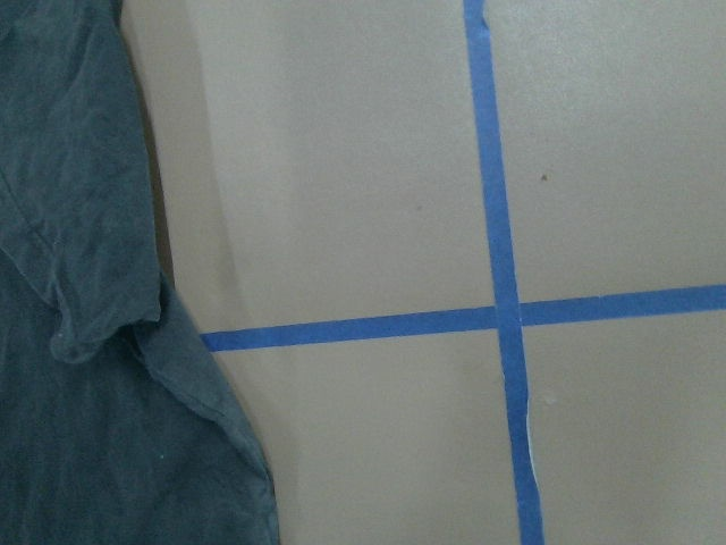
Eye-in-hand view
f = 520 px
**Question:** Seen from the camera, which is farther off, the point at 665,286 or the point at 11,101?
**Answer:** The point at 11,101.

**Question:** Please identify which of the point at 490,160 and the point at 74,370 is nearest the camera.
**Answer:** The point at 490,160.

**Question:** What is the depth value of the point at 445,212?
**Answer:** Around 23.4 cm.

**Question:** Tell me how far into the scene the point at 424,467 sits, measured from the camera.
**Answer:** Around 23.2 cm.

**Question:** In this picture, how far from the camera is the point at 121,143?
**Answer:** Around 25.6 cm.

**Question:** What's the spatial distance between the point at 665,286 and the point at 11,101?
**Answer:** Around 34.8 cm.

